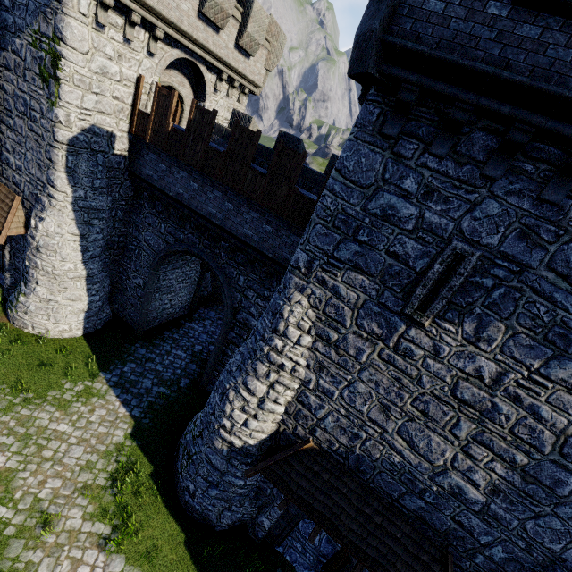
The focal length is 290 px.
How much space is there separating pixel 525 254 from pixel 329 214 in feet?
12.7

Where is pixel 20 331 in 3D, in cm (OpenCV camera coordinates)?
(-1257, 213, 1352)

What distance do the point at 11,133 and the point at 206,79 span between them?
8613 mm

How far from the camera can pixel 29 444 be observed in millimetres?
10016

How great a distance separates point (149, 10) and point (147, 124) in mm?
3677

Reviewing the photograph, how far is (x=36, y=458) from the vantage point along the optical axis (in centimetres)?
979

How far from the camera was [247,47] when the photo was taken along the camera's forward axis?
1411 centimetres

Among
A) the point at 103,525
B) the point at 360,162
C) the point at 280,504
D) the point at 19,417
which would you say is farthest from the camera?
the point at 19,417

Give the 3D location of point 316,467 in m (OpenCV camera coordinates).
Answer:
(0.88, 5.17, 8.13)

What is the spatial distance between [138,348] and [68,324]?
11.0 feet

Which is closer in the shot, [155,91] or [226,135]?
[155,91]

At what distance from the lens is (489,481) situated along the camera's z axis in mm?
6488

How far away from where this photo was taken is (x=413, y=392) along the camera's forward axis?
268 inches

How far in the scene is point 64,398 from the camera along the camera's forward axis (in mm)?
11789

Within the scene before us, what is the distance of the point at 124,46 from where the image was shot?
10.6 m

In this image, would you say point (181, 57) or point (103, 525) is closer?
point (103, 525)

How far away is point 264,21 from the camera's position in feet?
45.4

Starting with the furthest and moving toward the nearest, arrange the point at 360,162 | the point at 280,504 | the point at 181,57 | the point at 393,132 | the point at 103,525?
1. the point at 181,57
2. the point at 103,525
3. the point at 280,504
4. the point at 360,162
5. the point at 393,132

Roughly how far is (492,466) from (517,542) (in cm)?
192

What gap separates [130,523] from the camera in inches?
359

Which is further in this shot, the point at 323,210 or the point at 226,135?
the point at 226,135

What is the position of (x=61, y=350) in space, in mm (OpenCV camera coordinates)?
(-10616, 3060, 13508)

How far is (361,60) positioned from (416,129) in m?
1.67
